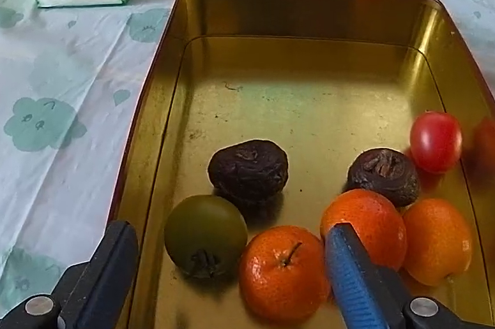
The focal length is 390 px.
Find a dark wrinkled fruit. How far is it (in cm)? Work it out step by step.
Position in the image: (251, 171)
Edge pixels: (208, 176), (287, 168)
Apparent span = √((287 − 208)² + (176 − 168)²) = 79 px
Physical span ≈ 3.7 cm
Distance from the camera = focal length × physical span ÷ apparent span = 390 × 3.7 ÷ 79 = 18.3 cm
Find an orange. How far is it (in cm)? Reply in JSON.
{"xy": [439, 234], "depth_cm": 14.7}
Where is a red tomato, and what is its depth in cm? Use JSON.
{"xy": [435, 136], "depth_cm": 18.7}
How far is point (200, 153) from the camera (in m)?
0.21
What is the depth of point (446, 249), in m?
0.14
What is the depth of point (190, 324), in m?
0.16
